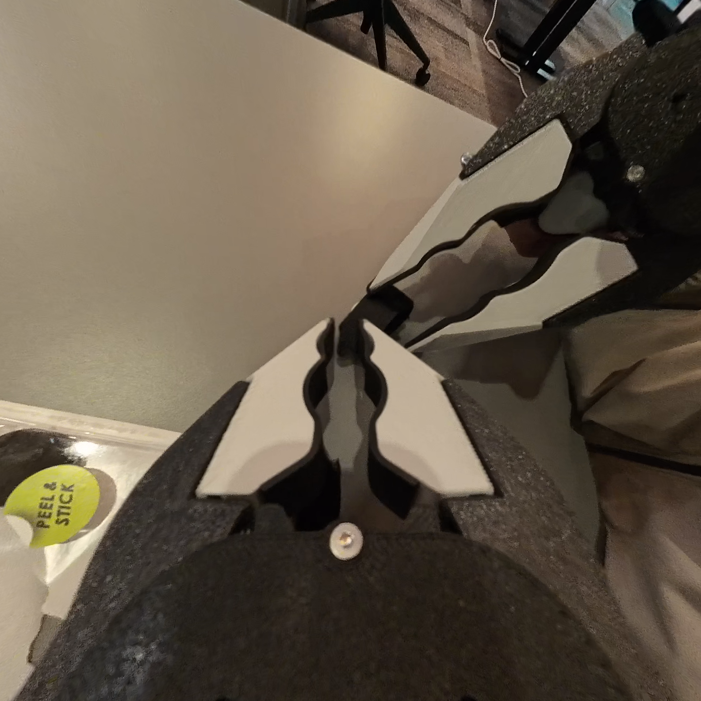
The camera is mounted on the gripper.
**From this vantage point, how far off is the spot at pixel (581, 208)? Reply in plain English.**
The spot at pixel (581, 208) sits about 14.0 cm away.

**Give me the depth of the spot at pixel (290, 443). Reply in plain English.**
Looks like 7.4 cm.

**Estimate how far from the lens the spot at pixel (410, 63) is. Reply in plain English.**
It's about 153.2 cm away.

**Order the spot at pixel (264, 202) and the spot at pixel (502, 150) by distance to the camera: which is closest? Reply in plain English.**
The spot at pixel (502, 150).

